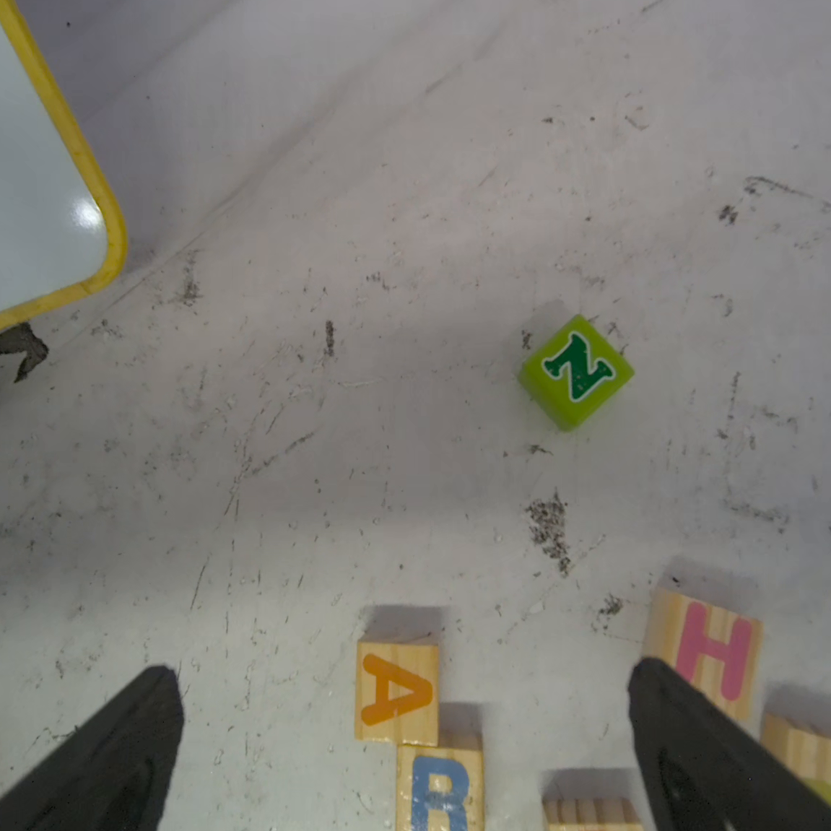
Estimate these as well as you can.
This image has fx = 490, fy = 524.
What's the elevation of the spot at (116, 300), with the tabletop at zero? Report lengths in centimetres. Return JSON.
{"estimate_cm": 0.0}
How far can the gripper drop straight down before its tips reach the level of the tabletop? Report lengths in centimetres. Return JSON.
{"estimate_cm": 9.6}
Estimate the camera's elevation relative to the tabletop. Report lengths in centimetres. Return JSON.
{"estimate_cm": 19.9}
